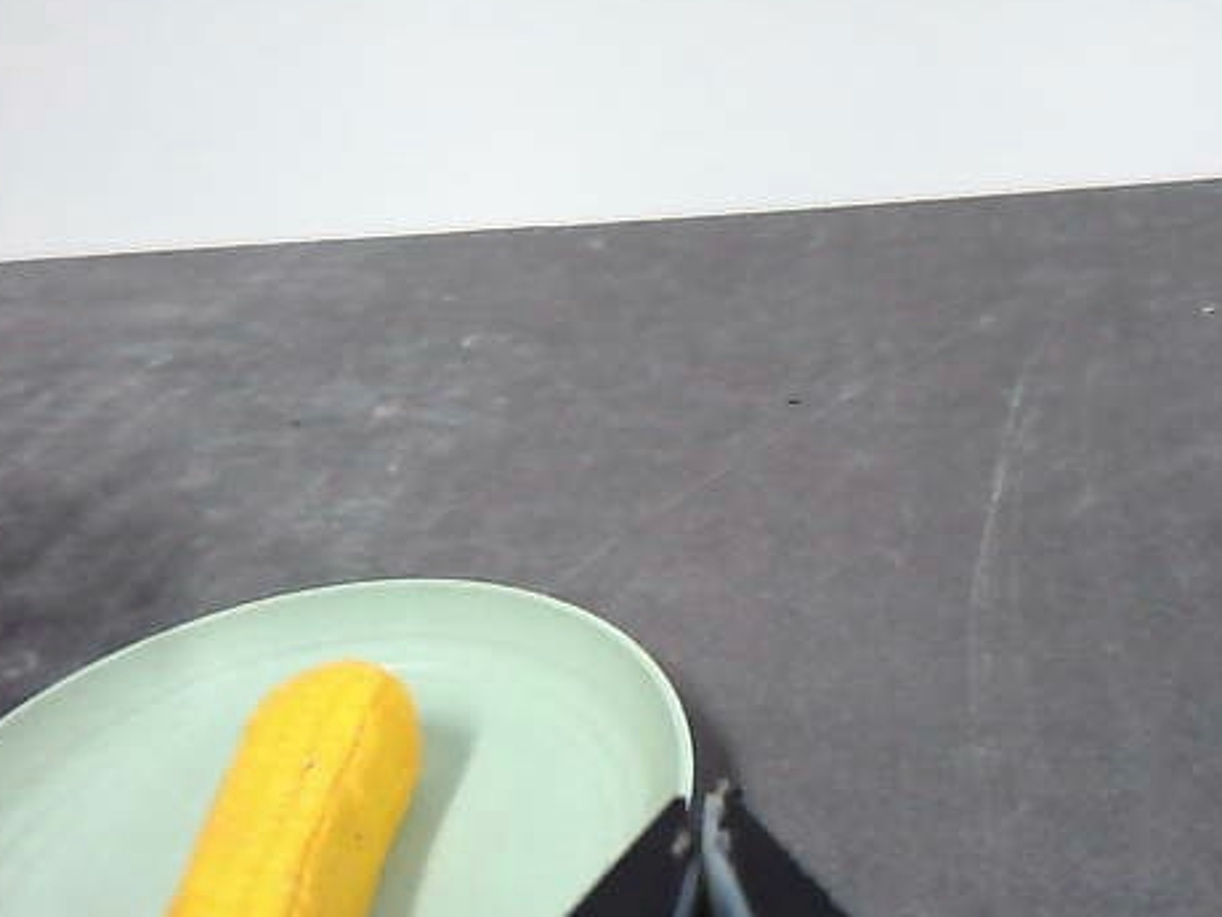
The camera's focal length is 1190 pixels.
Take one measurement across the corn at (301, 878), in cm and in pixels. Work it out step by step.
Actual span ≈ 4.0 cm
Opposite edges: (198, 843), (369, 901)
Span in pixels = √((369 - 198)² + (901 - 843)²) = 181 px
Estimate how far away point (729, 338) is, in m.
0.582
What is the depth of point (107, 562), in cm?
45.4
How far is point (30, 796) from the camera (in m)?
0.323
